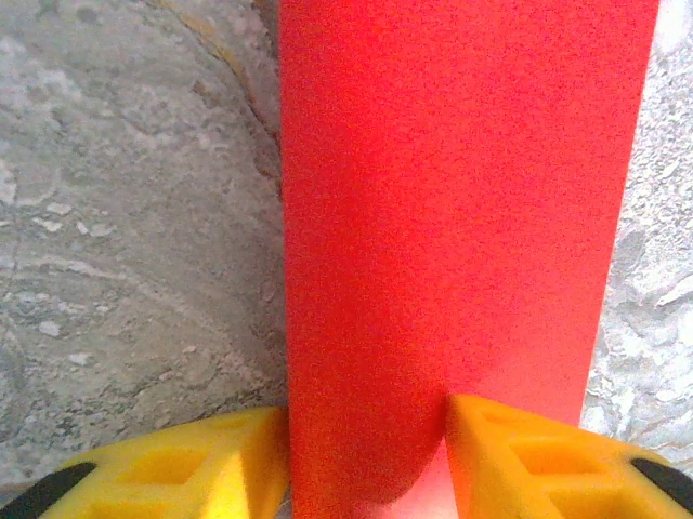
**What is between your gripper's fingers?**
Part of the red sheet-like piece

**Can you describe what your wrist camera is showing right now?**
A smooth, plain red piece that looks like paper or card runs from the top of the view down to my gripper. My two yellow fingers with dark parts are at the bottom edge, on either side of part of it. Behind it is a grey, stone-patterned surface with pale streaks and a brownish vein.

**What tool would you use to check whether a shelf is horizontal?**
A spirit level

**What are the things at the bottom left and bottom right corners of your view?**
Your gripper's yellow fingers

**What distance separates the red paper located at <466, 195> from the camera? Give it in cm. A rough figure will do. Number only.**
8

